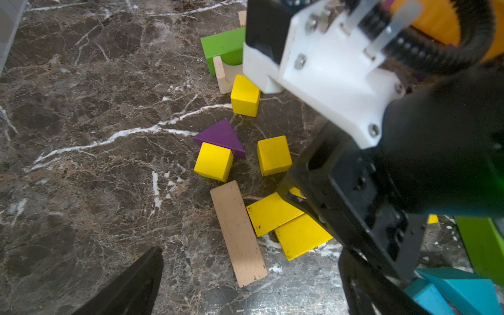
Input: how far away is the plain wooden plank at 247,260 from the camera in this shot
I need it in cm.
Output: 16.7 cm.
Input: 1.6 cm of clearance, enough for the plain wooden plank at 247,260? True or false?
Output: False
